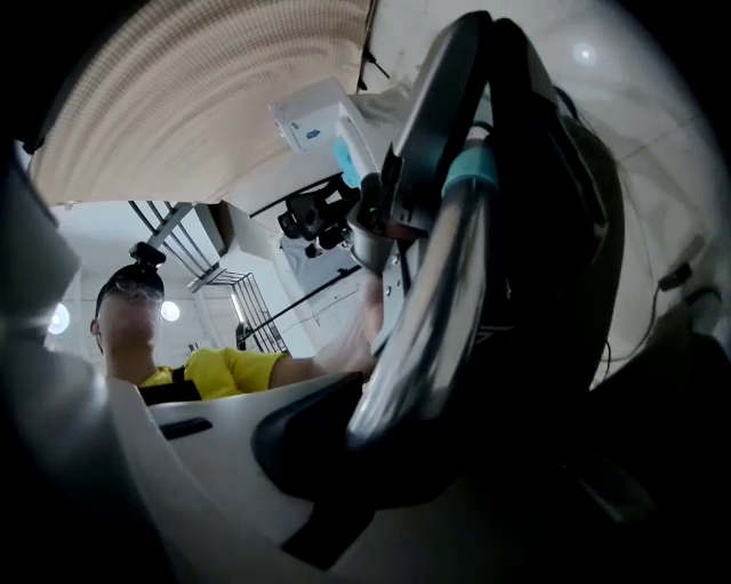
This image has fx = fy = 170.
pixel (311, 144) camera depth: 72.1 centimetres
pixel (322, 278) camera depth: 281.2 centimetres
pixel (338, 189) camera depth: 143.7 centimetres
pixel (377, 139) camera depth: 52.5 centimetres
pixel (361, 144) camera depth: 53.9 centimetres
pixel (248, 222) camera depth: 297.4 centimetres
